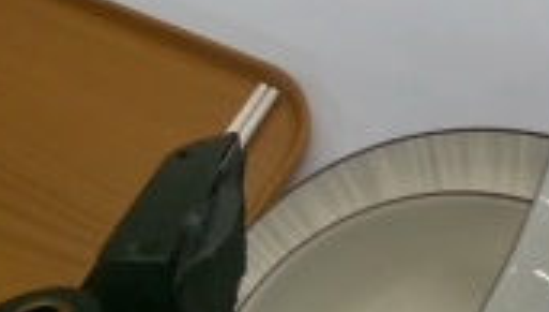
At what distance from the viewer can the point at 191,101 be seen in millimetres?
296

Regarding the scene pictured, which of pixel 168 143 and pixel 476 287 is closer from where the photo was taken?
pixel 476 287

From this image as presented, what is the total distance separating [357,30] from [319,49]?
19mm

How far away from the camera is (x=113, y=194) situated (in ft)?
0.917

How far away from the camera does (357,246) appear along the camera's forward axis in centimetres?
17.8

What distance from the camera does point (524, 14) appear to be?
0.937 feet

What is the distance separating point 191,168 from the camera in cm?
9.1

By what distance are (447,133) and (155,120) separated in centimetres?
12.6

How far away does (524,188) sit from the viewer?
22.3 cm

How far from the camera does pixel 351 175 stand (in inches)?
9.11

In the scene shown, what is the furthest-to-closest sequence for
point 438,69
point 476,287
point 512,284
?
point 438,69 → point 476,287 → point 512,284

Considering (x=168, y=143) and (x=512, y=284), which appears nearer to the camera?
(x=512, y=284)

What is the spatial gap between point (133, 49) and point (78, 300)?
26.1 cm

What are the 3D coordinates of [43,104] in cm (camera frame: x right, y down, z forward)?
(-9.9, -2.2, 31.5)

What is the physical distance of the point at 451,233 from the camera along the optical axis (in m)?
0.177

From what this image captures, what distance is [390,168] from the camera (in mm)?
232

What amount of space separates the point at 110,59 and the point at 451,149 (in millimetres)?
166

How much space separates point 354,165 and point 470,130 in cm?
4.0

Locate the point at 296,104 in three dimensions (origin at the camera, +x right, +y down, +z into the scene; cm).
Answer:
(1.0, -2.0, 27.6)

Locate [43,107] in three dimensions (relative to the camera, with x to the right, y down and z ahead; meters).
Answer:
(-0.099, -0.021, 0.314)

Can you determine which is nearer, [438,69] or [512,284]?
[512,284]

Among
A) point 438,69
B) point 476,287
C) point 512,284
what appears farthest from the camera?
point 438,69

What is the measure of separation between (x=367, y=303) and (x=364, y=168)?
0.175ft
